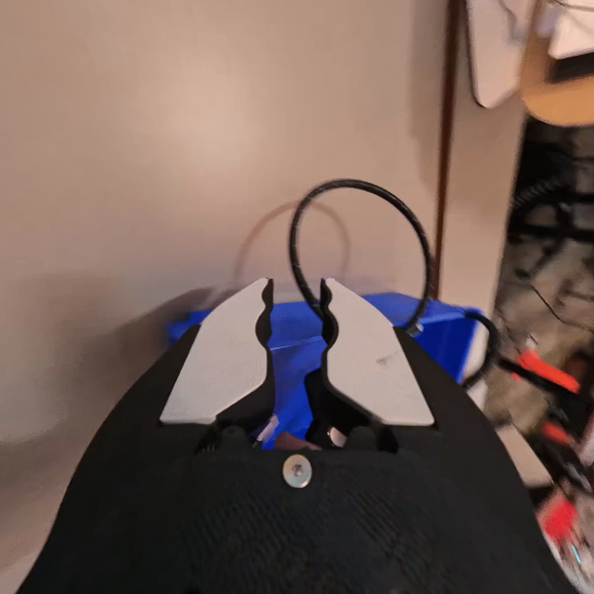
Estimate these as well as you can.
(1) closer one? the surface at (535, 294) / the surface at (297, 273)
Solution: The surface at (297, 273)
(2) Depth of the surface at (92, 145) from the viewer? Answer in centimetres.
Solution: Approximately 16.2 cm
(3) Going by depth from the camera, is the surface at (411, 3) the nearer one relative to the surface at (23, 405)? True or false?
Solution: False
(4) quick q: the surface at (216, 182) under 9.5 cm from the cam? True or false?
Solution: False
(5) What distance separates the surface at (539, 35) from the camera? Answer in centimetres.
Solution: Approximately 18.9 cm
(6) what is distance between the surface at (297, 273) and the surface at (23, 405)
Answer in centimetres.
Solution: Approximately 23.1 cm
